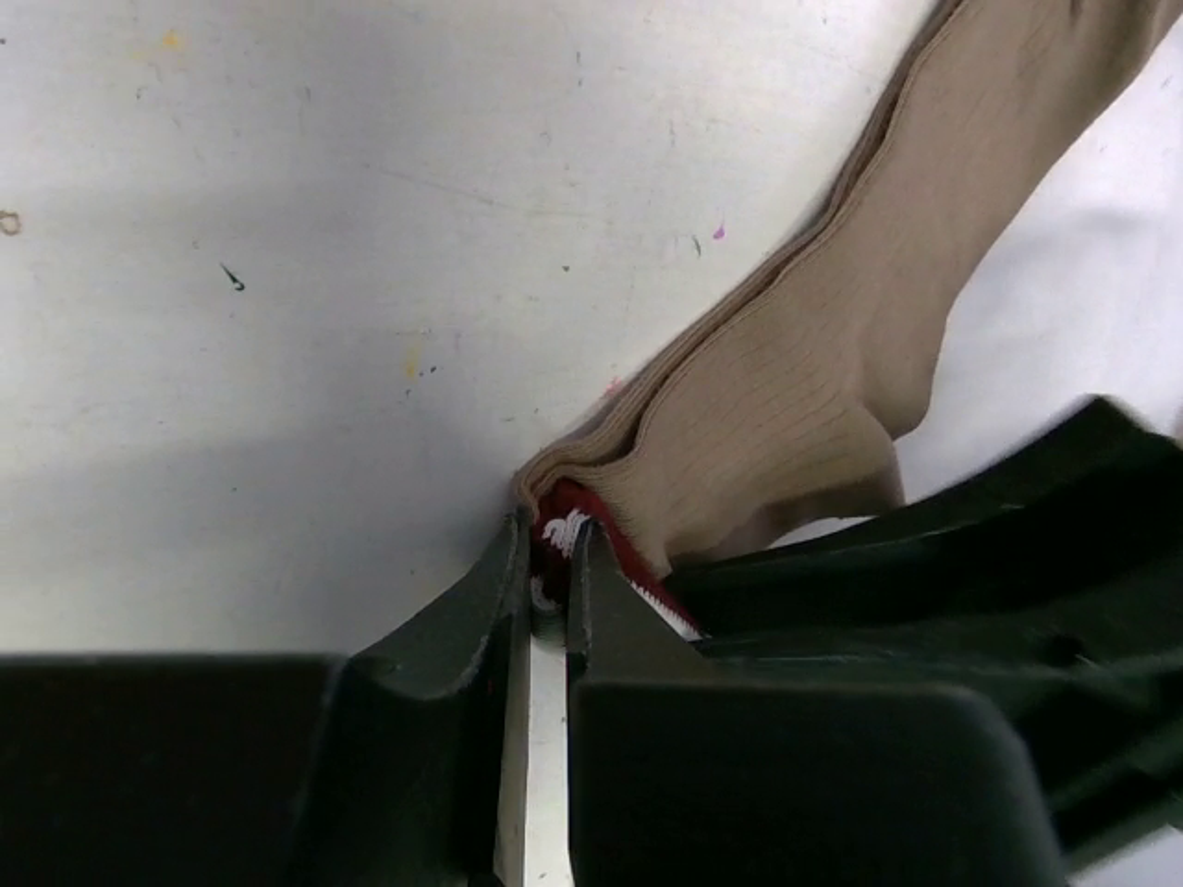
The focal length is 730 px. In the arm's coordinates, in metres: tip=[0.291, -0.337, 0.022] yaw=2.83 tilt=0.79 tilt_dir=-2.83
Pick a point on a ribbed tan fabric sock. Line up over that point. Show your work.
Ribbed tan fabric sock: pixel (753, 433)
Where the gripper would land: (530, 512)
Offset right in the image ≈ 0.064 m
Offset up in the image ≈ 0.004 m
Image right, in the arm's axes = (cos(yaw), sin(yaw)) = (cos(2.83), sin(2.83)) = (-0.952, 0.307)
Image up, in the arm's axes = (-sin(yaw), cos(yaw)) = (-0.307, -0.952)
Move = offset right × image right + offset up × image up = 0.064 × (-0.952, 0.307) + 0.004 × (-0.307, -0.952) = (-0.062, 0.016) m
New position = tip + move = (0.291, -0.337) + (-0.062, 0.016) = (0.229, -0.321) m
Distance to move = √((-0.062)² + 0.016²) = 0.064 m
Lined up before moving (within 0.02 m)? 0.064 ≥ 0.02, so no
